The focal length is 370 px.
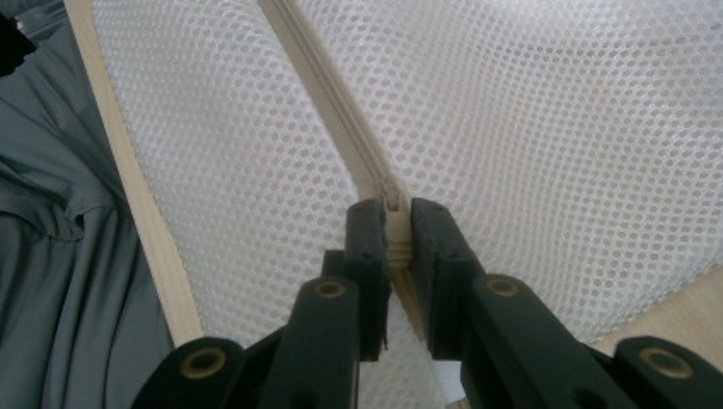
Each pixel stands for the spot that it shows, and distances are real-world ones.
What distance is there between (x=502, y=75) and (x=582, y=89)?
0.037m

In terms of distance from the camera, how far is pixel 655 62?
161 mm

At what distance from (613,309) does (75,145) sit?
0.340m

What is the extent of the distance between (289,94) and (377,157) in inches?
1.42

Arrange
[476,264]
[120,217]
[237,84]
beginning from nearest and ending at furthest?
[476,264]
[237,84]
[120,217]

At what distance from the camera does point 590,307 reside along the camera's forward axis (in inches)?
4.99

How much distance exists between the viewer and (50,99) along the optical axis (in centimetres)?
27.3

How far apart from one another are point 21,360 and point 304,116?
9.00 inches

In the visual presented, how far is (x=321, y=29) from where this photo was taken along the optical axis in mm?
148

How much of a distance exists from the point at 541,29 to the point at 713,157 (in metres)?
0.088

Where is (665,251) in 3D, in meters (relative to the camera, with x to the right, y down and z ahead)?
(0.117, 0.018, 0.141)

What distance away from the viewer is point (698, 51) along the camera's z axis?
0.507ft

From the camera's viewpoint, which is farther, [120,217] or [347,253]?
[120,217]

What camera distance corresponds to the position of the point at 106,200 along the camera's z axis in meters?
0.246

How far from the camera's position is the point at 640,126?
15.7cm

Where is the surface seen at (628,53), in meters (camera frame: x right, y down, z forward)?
(0.120, -0.068, 0.165)

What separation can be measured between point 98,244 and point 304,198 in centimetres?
20.1

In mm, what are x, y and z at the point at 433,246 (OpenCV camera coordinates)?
(16, 9, 81)

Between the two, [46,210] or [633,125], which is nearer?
[633,125]

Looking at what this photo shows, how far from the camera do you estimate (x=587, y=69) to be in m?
0.169

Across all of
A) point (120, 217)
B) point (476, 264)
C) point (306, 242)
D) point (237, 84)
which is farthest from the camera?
point (120, 217)

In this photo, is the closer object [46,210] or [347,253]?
[347,253]

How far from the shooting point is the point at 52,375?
210 mm
